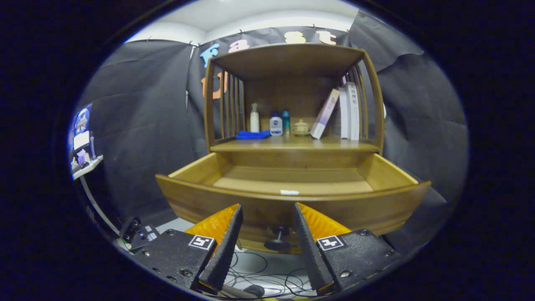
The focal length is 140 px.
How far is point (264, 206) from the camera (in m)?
0.15
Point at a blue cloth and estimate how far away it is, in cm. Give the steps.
Position in the image: (244, 135)
Edge pixels: (238, 134), (270, 134)
Apparent span = 270 − 238 = 32 px
Physical span ≈ 14.6 cm
Depth = focal length × physical span ÷ apparent span = 140 × 14.6 ÷ 32 = 63.9 cm
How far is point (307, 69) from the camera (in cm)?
47.8
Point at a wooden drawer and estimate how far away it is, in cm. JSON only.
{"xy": [352, 185], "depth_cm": 32.9}
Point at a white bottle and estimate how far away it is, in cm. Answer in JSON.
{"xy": [255, 120], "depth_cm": 65.2}
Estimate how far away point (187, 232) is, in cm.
7.1
